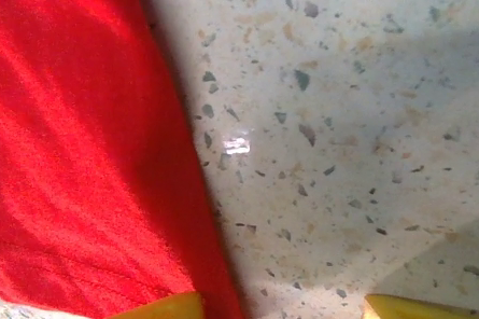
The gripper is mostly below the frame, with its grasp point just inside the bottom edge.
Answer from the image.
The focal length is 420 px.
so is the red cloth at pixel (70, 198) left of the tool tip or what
yes
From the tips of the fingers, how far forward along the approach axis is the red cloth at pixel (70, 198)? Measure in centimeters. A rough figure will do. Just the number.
2
